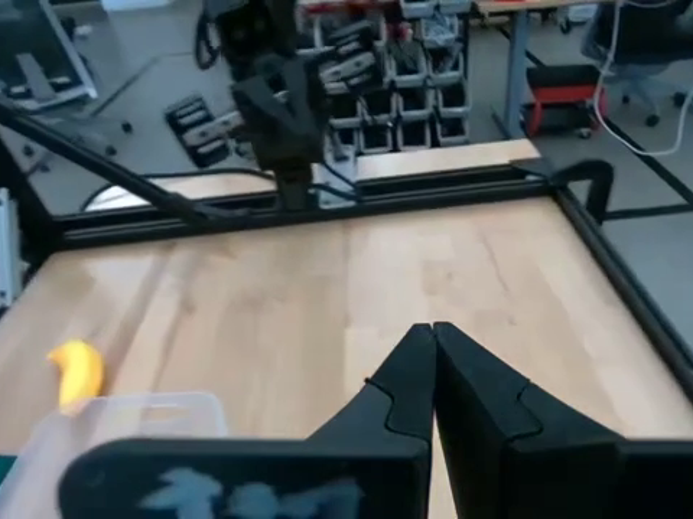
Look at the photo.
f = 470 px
Query: Tell me the distance between the camera and the spot at 121,193.
Result: 775 mm
Query: Tell me the distance between the camera and the spot at 659,88.
Result: 2753 mm
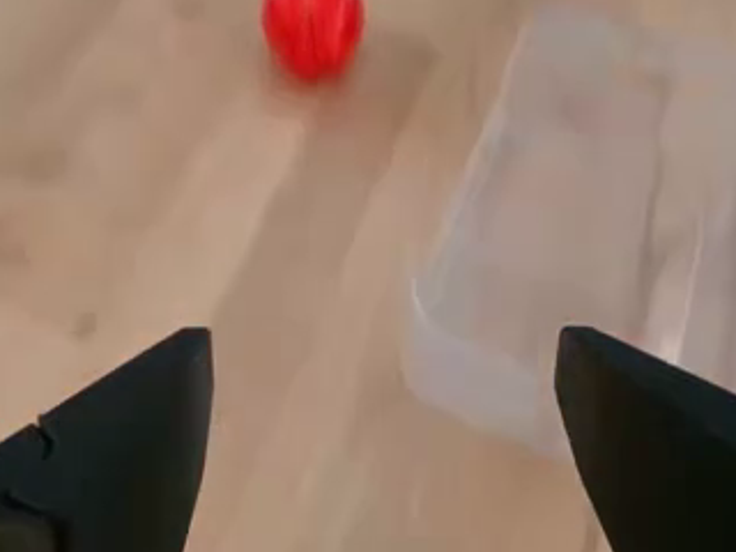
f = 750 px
Query: Tell me the distance between the camera and the spot at 83,334.
Result: 338 mm
Query: Tell me the distance between the camera and the spot at 670,458.
Result: 82 mm
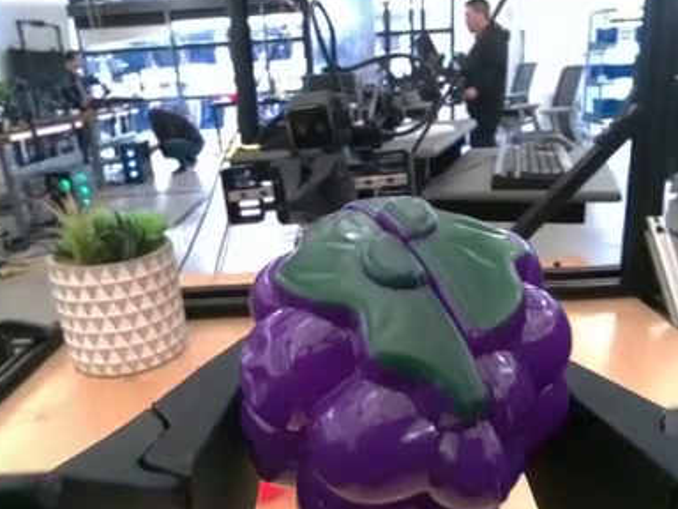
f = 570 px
Query: Tell me the distance between the camera and the spot at 435,151.
Result: 1101 mm
Query: Tell me the distance between the camera and the spot at 69,29.
Result: 4948 mm
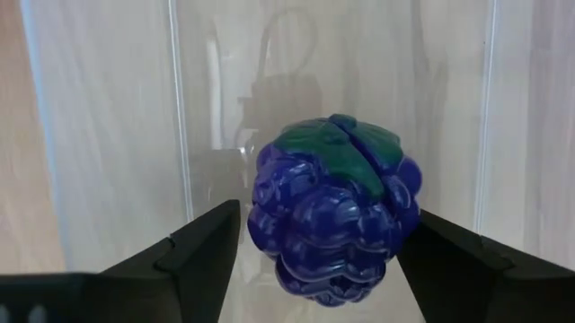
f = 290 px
Query: Tell me the distance between the camera and the spot at 196,91.
Result: 110 mm
Query: Tell me the distance between the camera and the spot at 312,302.
Result: 127 mm
